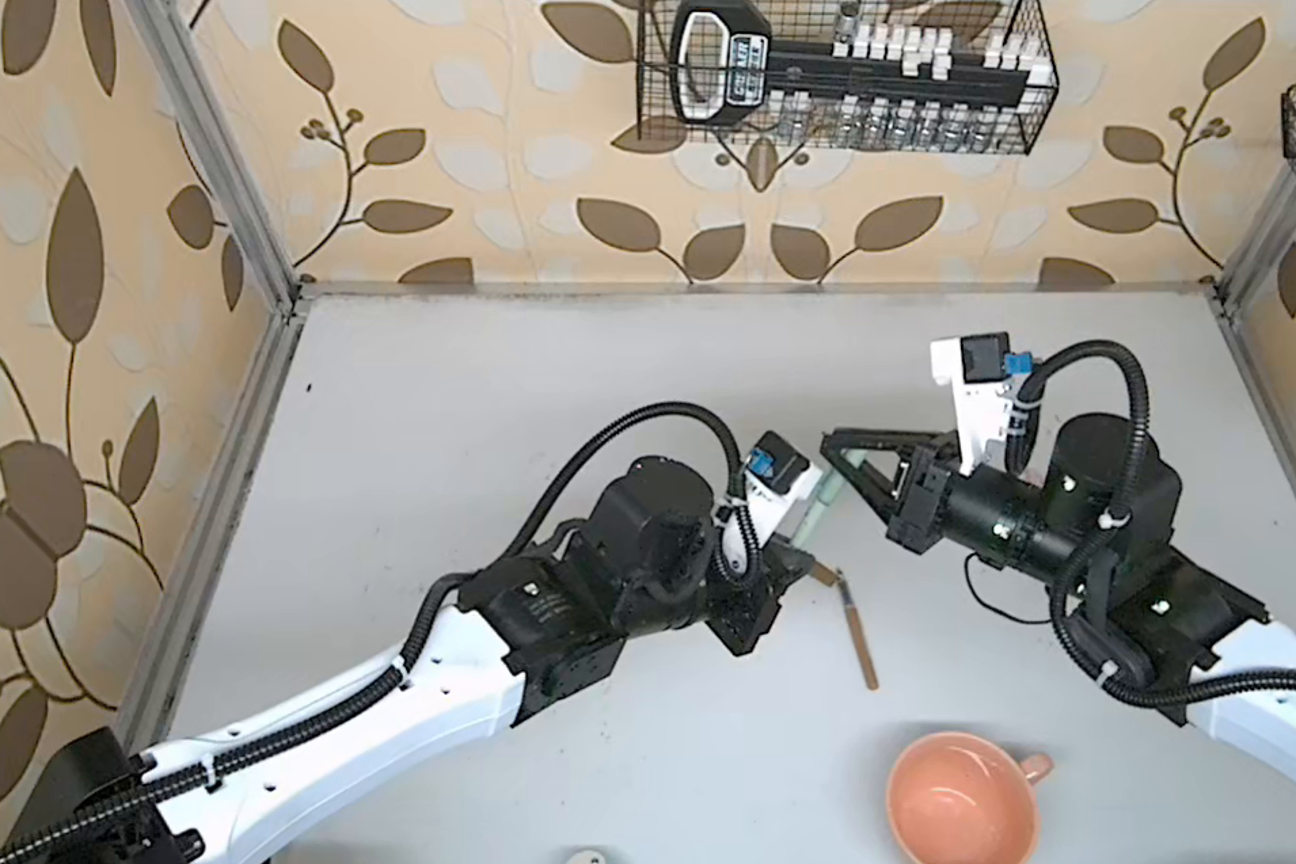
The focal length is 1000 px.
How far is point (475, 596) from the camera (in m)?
0.564
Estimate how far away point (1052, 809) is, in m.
0.822
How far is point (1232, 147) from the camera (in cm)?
109.8
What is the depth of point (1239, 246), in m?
1.194
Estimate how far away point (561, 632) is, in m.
0.557
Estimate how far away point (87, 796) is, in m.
0.422
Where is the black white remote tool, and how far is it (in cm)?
(725, 61), 84.4 cm
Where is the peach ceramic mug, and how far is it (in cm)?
(968, 806), 83.2 cm
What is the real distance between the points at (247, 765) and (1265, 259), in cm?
119.2
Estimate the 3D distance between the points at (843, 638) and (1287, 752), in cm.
46.1
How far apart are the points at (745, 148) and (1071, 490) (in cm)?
65.1
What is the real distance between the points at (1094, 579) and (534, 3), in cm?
73.8
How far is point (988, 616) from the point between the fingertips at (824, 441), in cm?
16.4
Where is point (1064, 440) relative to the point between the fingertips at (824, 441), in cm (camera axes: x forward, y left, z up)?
-14.1, -12.2, 0.8
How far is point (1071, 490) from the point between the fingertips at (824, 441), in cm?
20.0
